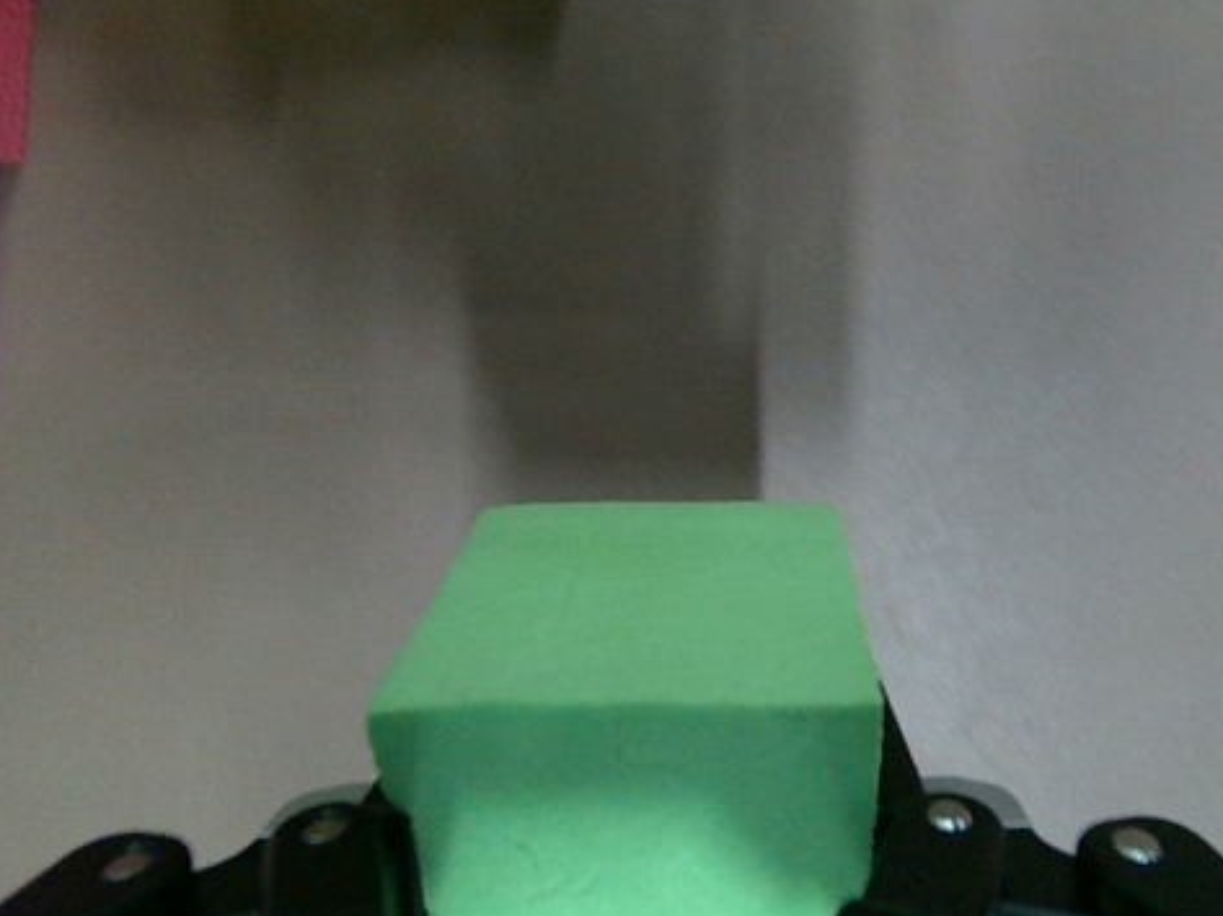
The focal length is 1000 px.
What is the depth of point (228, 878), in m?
0.112
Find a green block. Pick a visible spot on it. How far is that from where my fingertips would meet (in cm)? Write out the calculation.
Where the fingertips would meet: pixel (663, 717), depth ≈ 16.4 cm
Green block: pixel (624, 723), depth ≈ 11.1 cm
Ahead = object depth − fingertip depth = 11.1 − 16.4 = -5.3 cm
Right of the fingertips ≈ -0.1 cm
Down from the fingertips ≈ -1.9 cm
Total distance = √(ahead² + right² + down²) = √((-5.3)² + (-0.1)² + (-1.9)²) = 5.6 cm
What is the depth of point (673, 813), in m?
0.112
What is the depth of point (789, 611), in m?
0.132
